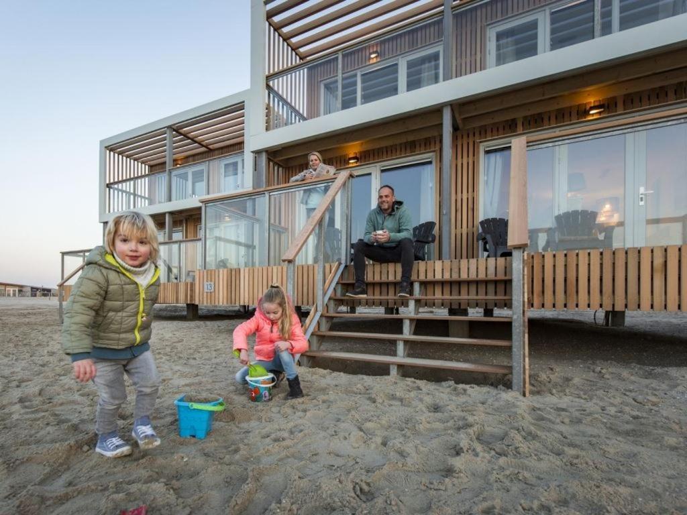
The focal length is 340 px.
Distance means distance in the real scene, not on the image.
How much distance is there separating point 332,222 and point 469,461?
11.0 ft

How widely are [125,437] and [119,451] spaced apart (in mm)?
271

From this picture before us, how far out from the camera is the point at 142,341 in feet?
5.83

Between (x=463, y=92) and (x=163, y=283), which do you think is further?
(x=163, y=283)

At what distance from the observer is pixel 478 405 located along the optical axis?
7.76ft

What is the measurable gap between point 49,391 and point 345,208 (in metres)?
3.62

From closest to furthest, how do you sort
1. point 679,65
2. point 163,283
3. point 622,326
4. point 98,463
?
point 98,463
point 679,65
point 622,326
point 163,283

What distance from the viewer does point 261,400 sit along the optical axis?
2498mm

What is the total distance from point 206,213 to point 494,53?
6.49 meters

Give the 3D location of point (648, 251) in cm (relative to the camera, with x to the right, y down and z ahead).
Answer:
(278, -6, 310)

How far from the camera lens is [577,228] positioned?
12.6ft

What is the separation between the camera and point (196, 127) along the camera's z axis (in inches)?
484

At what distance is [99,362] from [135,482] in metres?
0.58

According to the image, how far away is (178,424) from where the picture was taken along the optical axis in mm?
2021

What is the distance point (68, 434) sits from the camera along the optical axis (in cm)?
191

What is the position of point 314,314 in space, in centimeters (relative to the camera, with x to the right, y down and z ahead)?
(-31, 63, 374)

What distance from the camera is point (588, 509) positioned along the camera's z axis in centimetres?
124

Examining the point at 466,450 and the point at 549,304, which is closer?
the point at 466,450

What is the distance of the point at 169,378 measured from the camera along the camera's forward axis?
10.3 ft

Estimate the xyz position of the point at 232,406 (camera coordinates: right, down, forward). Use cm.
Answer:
(-77, 104, 236)

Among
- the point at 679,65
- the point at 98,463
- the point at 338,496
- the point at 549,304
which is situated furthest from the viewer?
the point at 679,65

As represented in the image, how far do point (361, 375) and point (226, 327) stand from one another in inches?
162

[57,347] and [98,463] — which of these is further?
[57,347]
